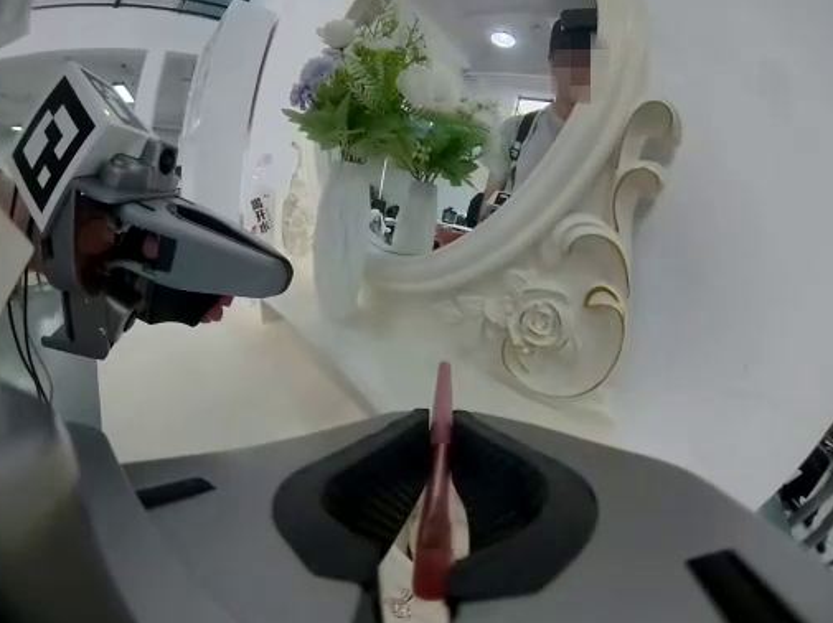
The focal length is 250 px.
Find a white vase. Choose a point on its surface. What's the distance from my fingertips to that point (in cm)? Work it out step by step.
Where the fingertips would meet: at (429, 406), depth ≈ 10.7 cm
White vase: at (342, 221), depth ≈ 27.6 cm
Forward = object depth - fingertip depth = 27.6 - 10.7 = 16.9 cm
Right of the fingertips ≈ -11.4 cm
Down from the fingertips ≈ -13.3 cm
Distance = √(forward² + right² + down²) = √(16.9² + (-11.4)² + (-13.3)²) = 24.3 cm
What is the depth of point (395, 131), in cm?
23.8
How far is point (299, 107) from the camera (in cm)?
24.1
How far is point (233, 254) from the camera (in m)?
0.111
